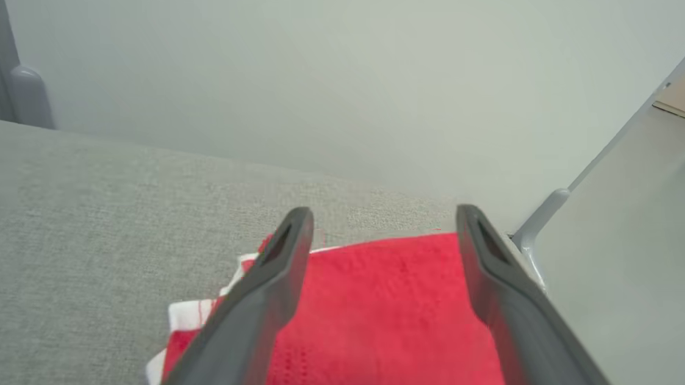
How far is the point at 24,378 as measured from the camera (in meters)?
0.160

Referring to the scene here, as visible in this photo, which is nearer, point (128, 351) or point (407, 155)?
point (128, 351)

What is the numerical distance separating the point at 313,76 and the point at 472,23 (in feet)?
0.798

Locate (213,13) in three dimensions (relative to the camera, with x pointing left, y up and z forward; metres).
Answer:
(0.168, 0.233, 0.481)

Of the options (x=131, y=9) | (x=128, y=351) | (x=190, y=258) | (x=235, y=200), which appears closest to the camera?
(x=128, y=351)

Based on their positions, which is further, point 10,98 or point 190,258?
point 10,98

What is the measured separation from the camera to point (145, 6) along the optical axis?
0.471m

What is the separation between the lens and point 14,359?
164mm

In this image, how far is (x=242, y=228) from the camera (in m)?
0.255

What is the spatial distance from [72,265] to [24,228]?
39 millimetres

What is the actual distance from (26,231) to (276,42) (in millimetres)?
387

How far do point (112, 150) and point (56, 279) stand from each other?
0.117 meters

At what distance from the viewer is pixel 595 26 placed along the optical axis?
0.514m

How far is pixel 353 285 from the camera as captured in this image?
0.657ft

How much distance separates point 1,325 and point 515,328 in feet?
0.721

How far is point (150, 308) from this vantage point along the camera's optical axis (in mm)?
198

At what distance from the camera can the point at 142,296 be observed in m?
0.201

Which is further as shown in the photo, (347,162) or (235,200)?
(347,162)

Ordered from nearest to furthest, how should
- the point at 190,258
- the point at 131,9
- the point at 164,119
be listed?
the point at 190,258, the point at 131,9, the point at 164,119

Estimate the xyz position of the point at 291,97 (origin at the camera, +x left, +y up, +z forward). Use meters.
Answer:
(0.078, 0.146, 0.567)

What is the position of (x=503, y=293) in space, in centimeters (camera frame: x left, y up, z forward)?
(-3.5, -2.2, 7.7)

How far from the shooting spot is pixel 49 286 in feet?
0.629

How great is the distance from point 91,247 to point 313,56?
0.398m
